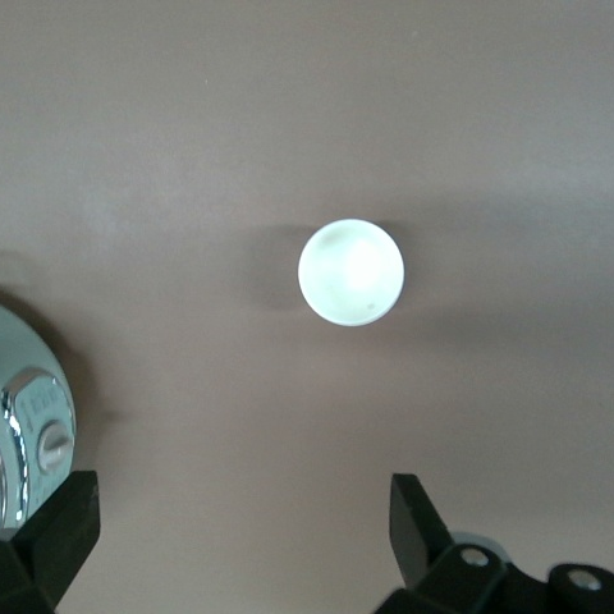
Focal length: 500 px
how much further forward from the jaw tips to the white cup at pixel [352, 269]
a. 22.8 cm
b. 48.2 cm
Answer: a.
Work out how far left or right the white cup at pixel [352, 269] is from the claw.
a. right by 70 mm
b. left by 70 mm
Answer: a.
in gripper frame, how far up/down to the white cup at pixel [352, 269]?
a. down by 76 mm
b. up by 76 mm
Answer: b.
